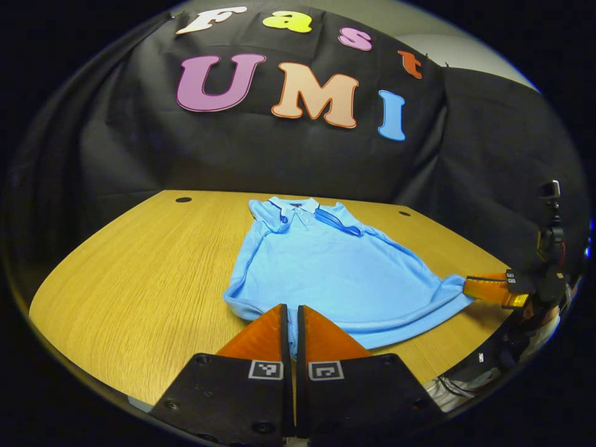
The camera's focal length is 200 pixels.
> How much further from the camera does point (439, 172) appear to be than point (335, 369)? [cm] Format: JSON
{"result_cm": 69.9}
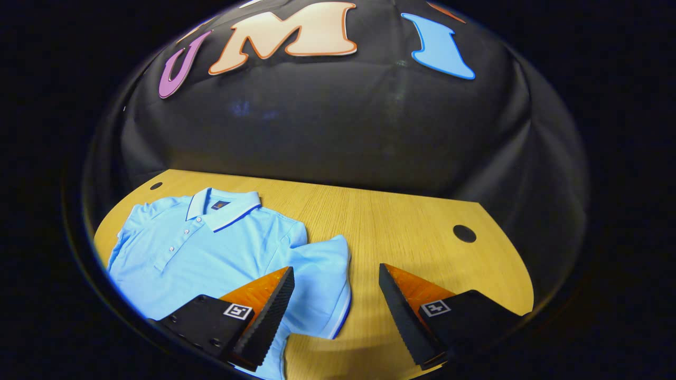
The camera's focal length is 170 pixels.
> How much further from the camera does point (204, 151) appear to be than point (206, 244)? [cm] Format: JSON
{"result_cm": 17.2}
